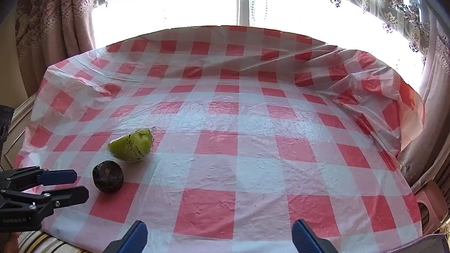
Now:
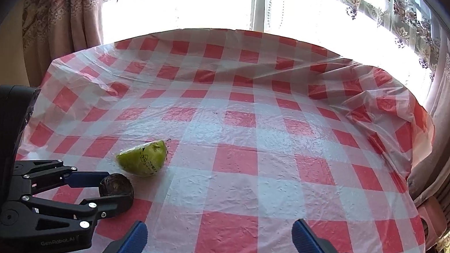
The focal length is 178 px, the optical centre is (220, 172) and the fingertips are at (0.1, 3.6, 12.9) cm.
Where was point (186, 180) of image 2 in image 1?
[170, 163]
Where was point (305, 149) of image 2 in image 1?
[286, 131]
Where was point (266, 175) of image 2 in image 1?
[246, 154]
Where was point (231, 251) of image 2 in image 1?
[208, 223]
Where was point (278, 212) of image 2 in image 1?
[256, 187]
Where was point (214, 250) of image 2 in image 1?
[193, 222]
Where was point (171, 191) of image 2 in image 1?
[156, 174]
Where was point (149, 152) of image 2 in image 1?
[135, 138]
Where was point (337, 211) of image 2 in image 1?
[319, 186]
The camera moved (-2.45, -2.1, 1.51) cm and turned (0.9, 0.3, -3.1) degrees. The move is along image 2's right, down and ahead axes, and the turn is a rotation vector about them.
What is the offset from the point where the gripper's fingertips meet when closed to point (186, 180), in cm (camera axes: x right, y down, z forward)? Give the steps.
In image 1: (170, 163)
Lens distortion: small
Without the rotation = (170, 163) rotated by (-0.9, -0.3, 3.1) degrees = (170, 163)
Parallax in y = 163 − 180 = -17 px
Pixels from centre = 163 − 172 = -9 px
Depth = (focal length × move down − pixels from centre × move ahead) / parallax = (178 × (-2.1) − (-9) × 1.51) / (-17) = (-373.8 − (-13.59)) / (-17) = -360.21 / (-17) = 21.2 cm
Right of the camera = (x − centre x) × depth / focal length = (186 − 220) × 21.2 / 178 = -4.0 cm
Down from the camera = (y − centre y) × depth / focal length = (180 − 172) × 21.2 / 178 = 1.0 cm
From the fingertips = (right, down, depth) − fingertips = (-4.0, 1.0, 21.2) − (0.1, 3.6, 12.9) = (-4.1, -2.6, 8.3) cm
If I closed now, would that point be between the fingertips? no
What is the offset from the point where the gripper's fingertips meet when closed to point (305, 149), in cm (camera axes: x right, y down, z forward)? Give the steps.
In image 1: (286, 131)
Lens distortion: too large to triangulate
Depth ≈ 25.7 cm
Right of the camera ≈ 13.5 cm
Down from the camera ≈ -3.7 cm
From the fingertips = (right, down, depth) − fingertips = (13.5, -3.7, 25.7) − (0.1, 3.6, 12.9) = (13.4, -7.3, 12.8) cm
If I closed now, would that point be between the fingertips? no
